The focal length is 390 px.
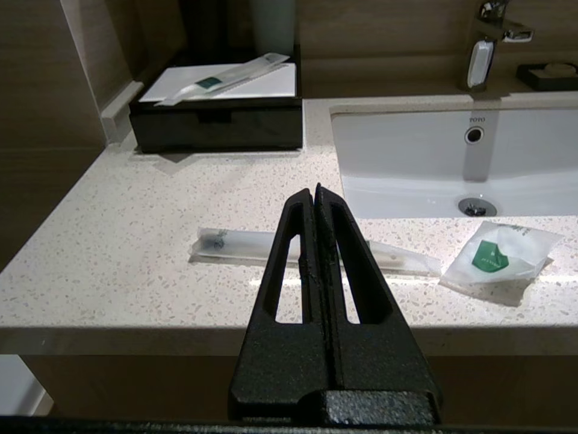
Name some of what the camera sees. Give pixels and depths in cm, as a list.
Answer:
- long sachet (244, 246): 34.3 cm

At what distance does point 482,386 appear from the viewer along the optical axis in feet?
1.125

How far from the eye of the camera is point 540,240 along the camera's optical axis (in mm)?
321

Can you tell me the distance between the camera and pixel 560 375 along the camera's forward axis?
33.2 cm

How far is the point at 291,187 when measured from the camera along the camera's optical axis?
0.439m

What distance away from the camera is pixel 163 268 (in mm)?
342

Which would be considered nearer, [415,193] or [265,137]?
[265,137]

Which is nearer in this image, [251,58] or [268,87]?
[268,87]

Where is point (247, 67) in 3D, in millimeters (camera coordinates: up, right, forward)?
(203, -56, 535)

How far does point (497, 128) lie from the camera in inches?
25.18

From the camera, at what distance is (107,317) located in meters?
0.300

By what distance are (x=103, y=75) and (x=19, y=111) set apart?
4.71 inches

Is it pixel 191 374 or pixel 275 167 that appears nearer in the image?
pixel 191 374

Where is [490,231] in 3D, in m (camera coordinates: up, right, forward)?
(-0.012, 0.172, 0.336)

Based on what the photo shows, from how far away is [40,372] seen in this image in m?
0.363

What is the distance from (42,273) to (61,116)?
0.267 metres

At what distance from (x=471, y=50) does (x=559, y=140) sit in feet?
0.677

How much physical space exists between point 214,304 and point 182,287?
0.035 m
